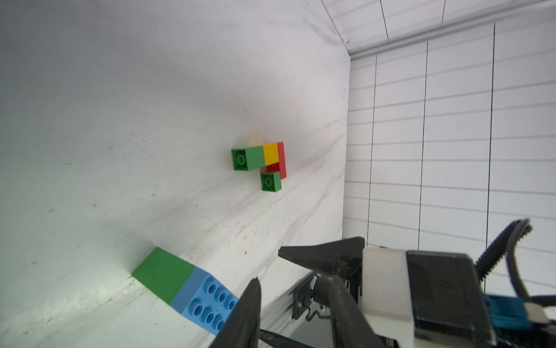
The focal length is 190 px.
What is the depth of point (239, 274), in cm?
32.1
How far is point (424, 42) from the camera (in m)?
0.674
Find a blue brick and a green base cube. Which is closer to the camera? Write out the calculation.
Blue brick: at (203, 301), depth ≈ 16.1 cm
Green base cube: at (248, 158), depth ≈ 28.4 cm
Compare the depths: 16.1 < 28.4
Closer to the camera: blue brick
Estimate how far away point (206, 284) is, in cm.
16.2
